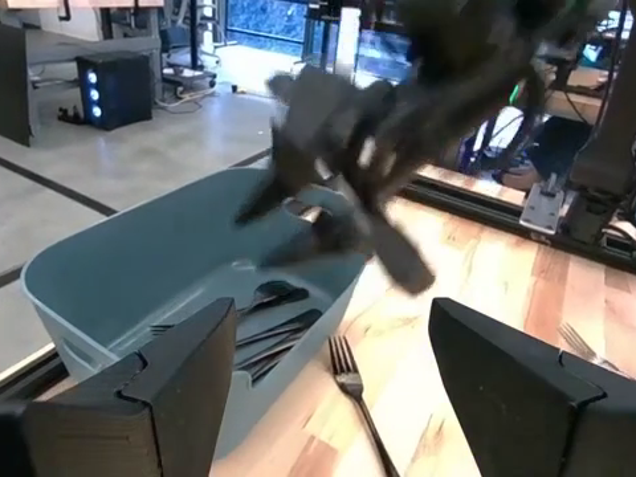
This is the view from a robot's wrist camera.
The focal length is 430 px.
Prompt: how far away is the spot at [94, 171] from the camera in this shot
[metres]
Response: Roughly 2.398 metres.

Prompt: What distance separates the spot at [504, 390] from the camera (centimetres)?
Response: 7.6 centimetres.

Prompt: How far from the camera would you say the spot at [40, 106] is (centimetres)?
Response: Maybe 310.4 centimetres.

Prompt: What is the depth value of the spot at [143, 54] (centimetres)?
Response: I'd estimate 296.2 centimetres.

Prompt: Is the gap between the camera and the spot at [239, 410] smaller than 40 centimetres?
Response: Yes

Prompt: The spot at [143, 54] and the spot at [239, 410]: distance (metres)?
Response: That's roughly 3.258 metres.

